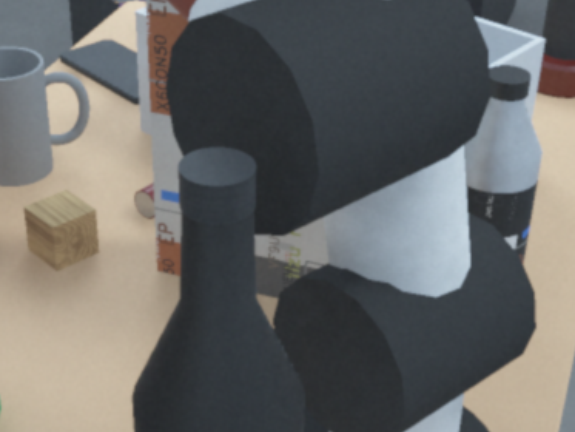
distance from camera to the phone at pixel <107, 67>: 47.7 inches
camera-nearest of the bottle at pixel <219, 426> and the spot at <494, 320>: the bottle at pixel <219, 426>
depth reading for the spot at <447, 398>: 24.6 inches
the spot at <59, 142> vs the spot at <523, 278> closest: the spot at <523, 278>
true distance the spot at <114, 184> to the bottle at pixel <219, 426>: 22.7 inches
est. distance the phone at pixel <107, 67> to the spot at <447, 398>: 27.3 inches
